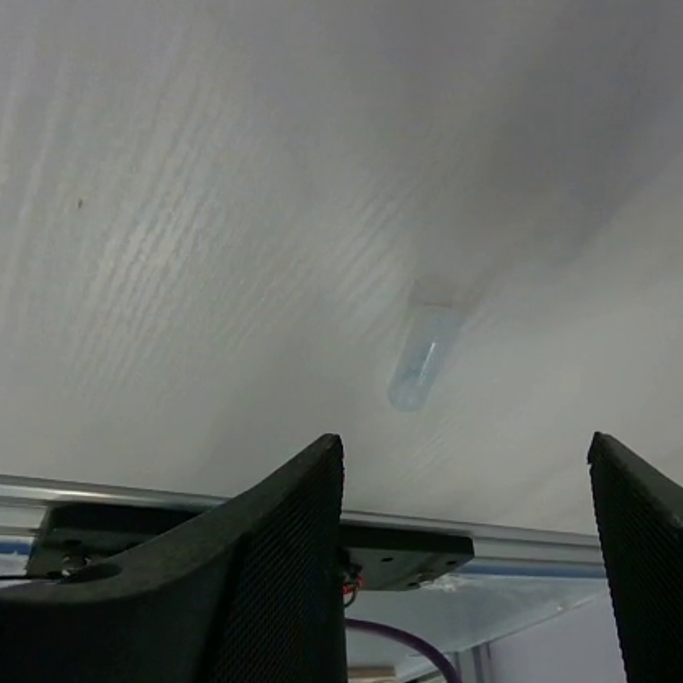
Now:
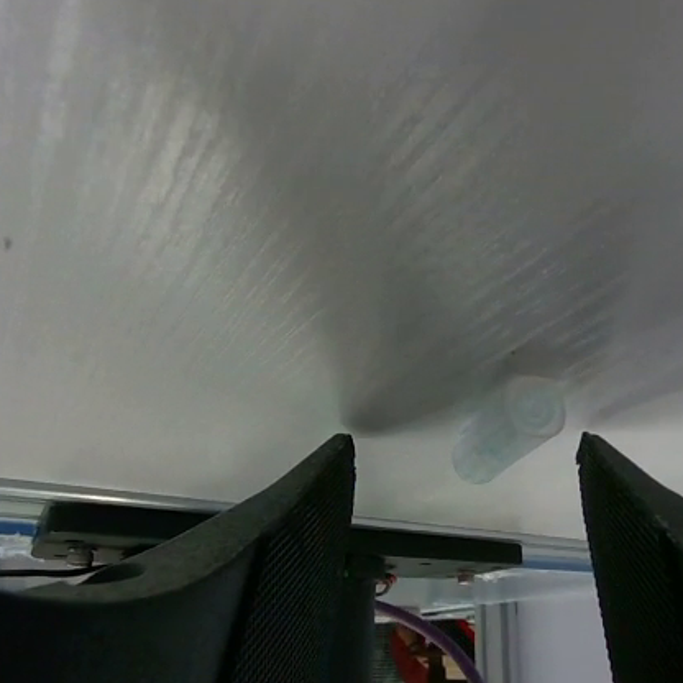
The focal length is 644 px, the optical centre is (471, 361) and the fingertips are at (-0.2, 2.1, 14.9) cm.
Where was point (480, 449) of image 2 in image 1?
[406, 375]
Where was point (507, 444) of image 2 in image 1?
[423, 361]
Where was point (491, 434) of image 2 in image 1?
[411, 358]
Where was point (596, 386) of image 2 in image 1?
[488, 310]
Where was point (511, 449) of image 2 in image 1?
[426, 368]
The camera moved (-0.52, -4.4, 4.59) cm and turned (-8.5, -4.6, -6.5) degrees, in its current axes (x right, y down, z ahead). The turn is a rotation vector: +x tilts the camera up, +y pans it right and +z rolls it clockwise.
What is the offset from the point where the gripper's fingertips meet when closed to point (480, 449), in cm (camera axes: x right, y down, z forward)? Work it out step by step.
Same point in image 1: (406, 375)
Lens distortion: small
Without the rotation = (406, 375) rotated by (8.5, 4.6, 6.5) degrees = (462, 275)
Shift in y = 275 - 449 = -174 px
Pixels from centre = 275 - 361 = -86 px
Depth = (focal length · move down - pixels from centre · move ahead) / shift = (644 · (-4.4) - (-86) · 4.59) / (-174) = (-2833.6 - (-394.74)) / (-174) = -2438.86 / (-174) = 14.0 cm
Right of the camera = (x - centre x) · depth / focal length = (480 - 471) · 14.0 / 644 = 0.2 cm
Down from the camera = (y - centre y) · depth / focal length = (449 - 361) · 14.0 / 644 = 1.9 cm
From the fingertips = (right, down, depth) - fingertips = (0.2, 1.9, 14.0) - (-0.2, 2.1, 14.9) = (0.4, -0.2, -0.9) cm
Between the fingers? yes
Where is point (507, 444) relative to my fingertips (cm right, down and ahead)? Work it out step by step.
Same point in image 1: (423, 361)
Lens distortion: small
Without the rotation = (423, 361) rotated by (8.5, 4.6, 6.5) degrees = (480, 262)
Shift in y = 262 - 444 = -182 px
Pixels from centre = 262 - 361 = -99 px
Depth = (focal length · move down - pixels from centre · move ahead) / shift = (644 · (-4.4) - (-99) · 4.59) / (-182) = (-2833.6 - (-454.41)) / (-182) = -2379.19 / (-182) = 13.1 cm
Right of the camera = (x - centre x) · depth / focal length = (507 - 471) · 13.1 / 644 = 0.7 cm
Down from the camera = (y - centre y) · depth / focal length = (444 - 361) · 13.1 / 644 = 1.7 cm
From the fingertips = (right, down, depth) - fingertips = (0.7, 1.7, 13.1) - (-0.2, 2.1, 14.9) = (0.9, -0.4, -1.8) cm
Between the fingers? maybe
